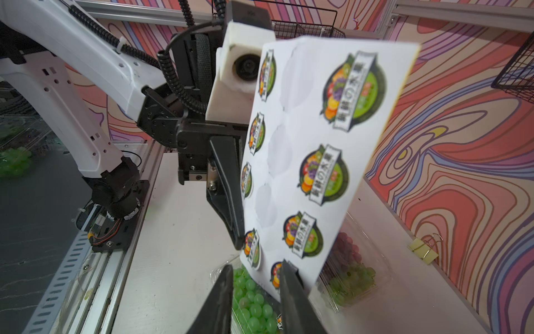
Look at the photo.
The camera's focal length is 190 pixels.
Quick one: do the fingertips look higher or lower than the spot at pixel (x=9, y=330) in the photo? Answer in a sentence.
The fingertips are higher in the photo.

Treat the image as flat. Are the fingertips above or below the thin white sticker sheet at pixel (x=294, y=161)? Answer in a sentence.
In the image, the fingertips are below the thin white sticker sheet at pixel (x=294, y=161).

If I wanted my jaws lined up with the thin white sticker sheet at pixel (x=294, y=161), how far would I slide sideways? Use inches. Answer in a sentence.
For the fingers to line up with the thin white sticker sheet at pixel (x=294, y=161), the hand should shift 0.6 in right.

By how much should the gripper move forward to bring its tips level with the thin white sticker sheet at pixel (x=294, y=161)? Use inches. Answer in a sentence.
The approach depth from the fingertips to the thin white sticker sheet at pixel (x=294, y=161) is about 0.4 in.

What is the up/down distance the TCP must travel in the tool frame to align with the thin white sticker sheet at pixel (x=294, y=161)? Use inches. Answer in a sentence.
In tool coordinates, the vertical delta from the gripper's pointing axis to the thin white sticker sheet at pixel (x=294, y=161) is 2.1 in up.

